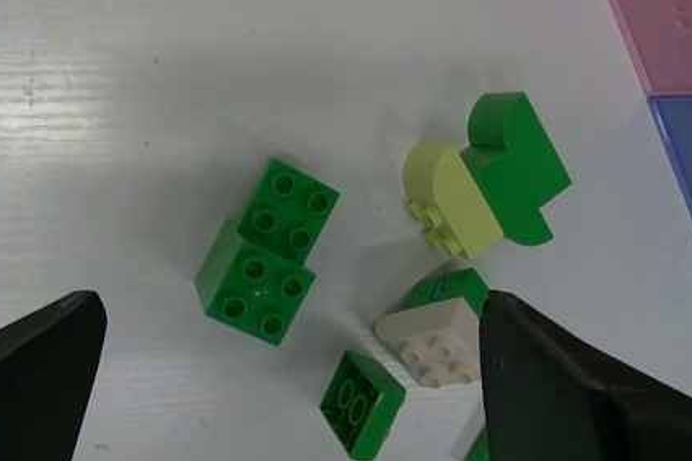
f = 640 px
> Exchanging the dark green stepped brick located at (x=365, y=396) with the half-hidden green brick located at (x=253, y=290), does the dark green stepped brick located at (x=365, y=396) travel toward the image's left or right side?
left
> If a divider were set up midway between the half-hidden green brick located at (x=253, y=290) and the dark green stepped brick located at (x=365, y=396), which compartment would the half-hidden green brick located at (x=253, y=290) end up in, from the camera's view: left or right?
left
